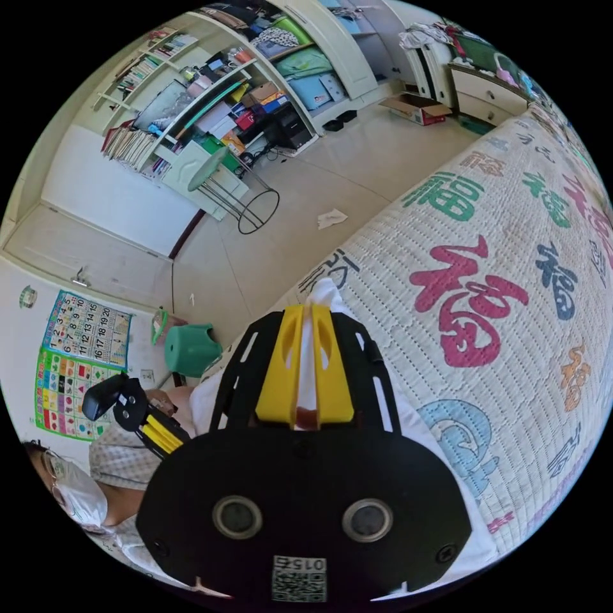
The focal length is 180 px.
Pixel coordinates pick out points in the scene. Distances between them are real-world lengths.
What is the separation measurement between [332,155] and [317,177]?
240 mm

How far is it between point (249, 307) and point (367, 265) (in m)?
0.80

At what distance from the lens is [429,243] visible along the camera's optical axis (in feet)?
0.45

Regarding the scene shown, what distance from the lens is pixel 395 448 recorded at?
0.137 ft

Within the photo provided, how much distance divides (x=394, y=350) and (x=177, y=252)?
8.121 feet

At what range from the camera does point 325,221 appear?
773 millimetres

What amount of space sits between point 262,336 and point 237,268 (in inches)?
41.53

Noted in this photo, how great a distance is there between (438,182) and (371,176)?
2.537 feet

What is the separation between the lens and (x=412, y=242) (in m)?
0.15

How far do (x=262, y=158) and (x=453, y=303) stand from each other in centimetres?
201.6

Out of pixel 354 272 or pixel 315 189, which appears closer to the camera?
pixel 354 272

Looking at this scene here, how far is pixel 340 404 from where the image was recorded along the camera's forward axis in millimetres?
61

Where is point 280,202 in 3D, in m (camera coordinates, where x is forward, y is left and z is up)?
(0.991, 0.147, 0.658)

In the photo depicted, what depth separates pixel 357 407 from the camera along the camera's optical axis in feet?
0.20

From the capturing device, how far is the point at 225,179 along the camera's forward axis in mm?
1069

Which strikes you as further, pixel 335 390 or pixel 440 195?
pixel 440 195

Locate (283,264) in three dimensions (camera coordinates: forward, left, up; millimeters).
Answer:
(836, 101, 214)

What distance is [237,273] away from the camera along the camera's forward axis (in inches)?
40.07

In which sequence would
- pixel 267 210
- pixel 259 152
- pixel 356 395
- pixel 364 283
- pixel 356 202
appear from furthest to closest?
pixel 259 152 → pixel 267 210 → pixel 356 202 → pixel 364 283 → pixel 356 395

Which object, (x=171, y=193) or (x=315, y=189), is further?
(x=171, y=193)

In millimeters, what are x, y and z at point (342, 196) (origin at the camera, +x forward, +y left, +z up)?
(763, -185, 546)

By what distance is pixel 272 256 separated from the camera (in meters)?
0.89

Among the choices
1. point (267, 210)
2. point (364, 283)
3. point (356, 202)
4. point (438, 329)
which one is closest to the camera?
point (438, 329)
